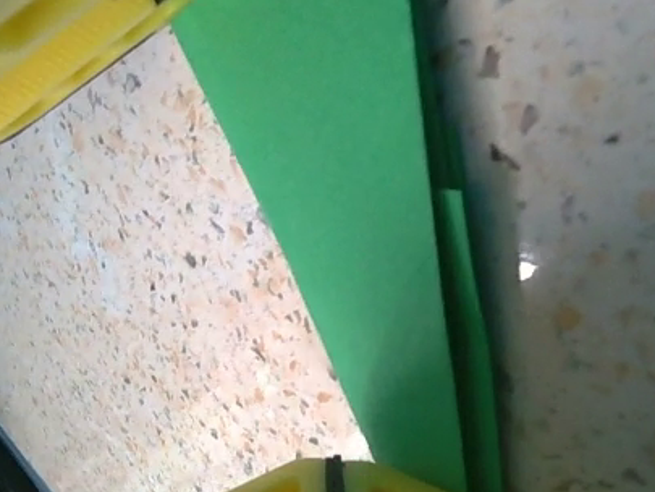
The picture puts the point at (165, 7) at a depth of 8.9 cm.
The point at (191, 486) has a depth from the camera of 17.5 cm.
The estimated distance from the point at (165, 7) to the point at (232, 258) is 4.7 cm.
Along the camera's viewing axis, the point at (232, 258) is 11.9 cm out.
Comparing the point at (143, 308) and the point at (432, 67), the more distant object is the point at (143, 308).
